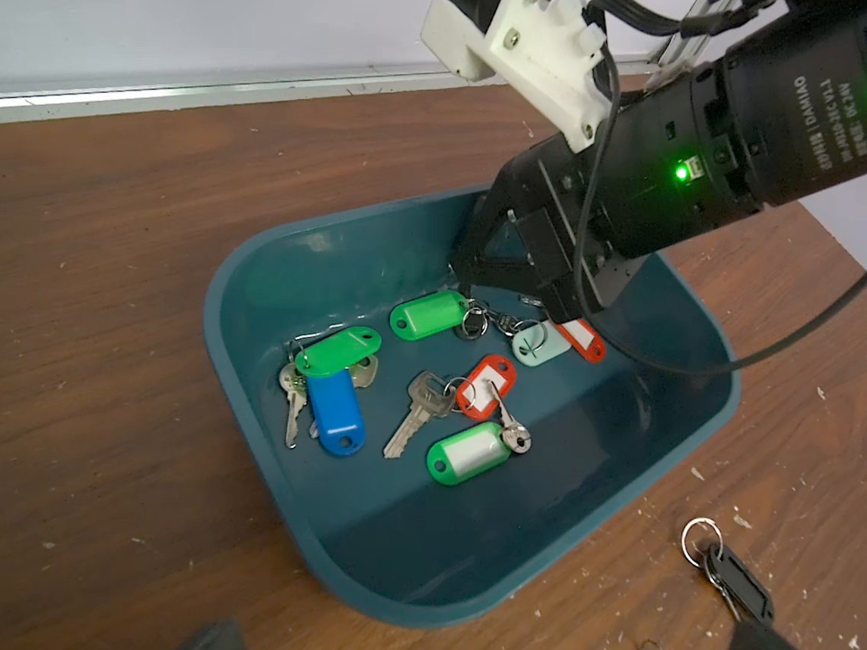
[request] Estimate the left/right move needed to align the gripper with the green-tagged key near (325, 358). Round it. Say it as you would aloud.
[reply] Eight centimetres left.
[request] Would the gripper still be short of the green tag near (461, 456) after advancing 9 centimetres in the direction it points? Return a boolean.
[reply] True
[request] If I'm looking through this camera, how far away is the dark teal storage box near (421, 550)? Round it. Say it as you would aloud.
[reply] Twenty-four centimetres.
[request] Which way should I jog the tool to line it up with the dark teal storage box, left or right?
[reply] Left.
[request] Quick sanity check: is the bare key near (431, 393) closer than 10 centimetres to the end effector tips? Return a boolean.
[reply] False
